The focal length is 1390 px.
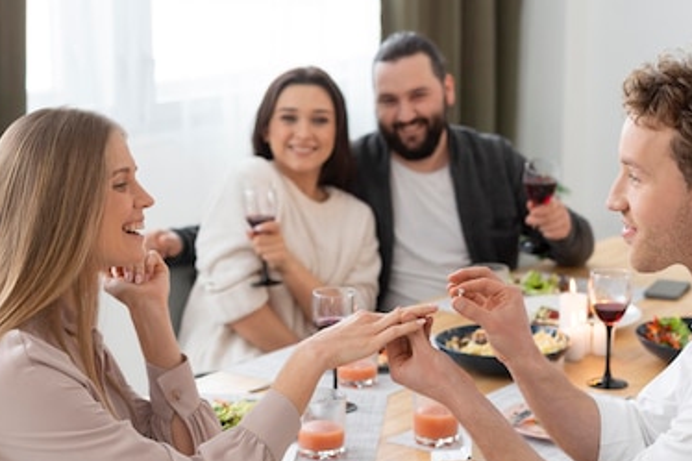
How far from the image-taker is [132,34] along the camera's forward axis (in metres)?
4.12

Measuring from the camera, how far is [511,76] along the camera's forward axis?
557 centimetres

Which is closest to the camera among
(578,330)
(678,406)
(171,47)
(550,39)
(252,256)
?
(678,406)

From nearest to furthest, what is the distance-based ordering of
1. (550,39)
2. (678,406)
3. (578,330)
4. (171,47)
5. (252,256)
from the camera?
1. (678,406)
2. (578,330)
3. (252,256)
4. (171,47)
5. (550,39)

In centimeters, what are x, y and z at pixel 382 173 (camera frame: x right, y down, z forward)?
(10, -15, 372)

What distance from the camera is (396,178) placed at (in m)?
3.77

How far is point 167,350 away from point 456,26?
311cm

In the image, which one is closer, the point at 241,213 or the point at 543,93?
the point at 241,213

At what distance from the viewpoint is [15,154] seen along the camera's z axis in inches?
75.2

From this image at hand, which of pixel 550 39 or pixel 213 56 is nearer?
pixel 213 56

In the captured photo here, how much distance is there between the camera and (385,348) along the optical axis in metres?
2.13

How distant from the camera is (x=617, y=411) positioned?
2153 millimetres

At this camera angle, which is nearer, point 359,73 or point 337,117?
point 337,117

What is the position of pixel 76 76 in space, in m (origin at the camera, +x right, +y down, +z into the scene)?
(-0.77, -0.44, 4.01)

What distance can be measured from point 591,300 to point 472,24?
286cm

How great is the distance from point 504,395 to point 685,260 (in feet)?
2.24

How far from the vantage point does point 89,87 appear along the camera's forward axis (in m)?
4.04

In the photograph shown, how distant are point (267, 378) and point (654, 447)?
3.42 feet

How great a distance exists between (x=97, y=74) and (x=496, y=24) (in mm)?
2038

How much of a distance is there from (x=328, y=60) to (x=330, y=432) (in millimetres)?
2671

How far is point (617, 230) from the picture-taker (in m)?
5.79

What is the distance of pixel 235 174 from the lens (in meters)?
3.43

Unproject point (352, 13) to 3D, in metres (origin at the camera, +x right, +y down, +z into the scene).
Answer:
(0.02, -0.75, 4.85)
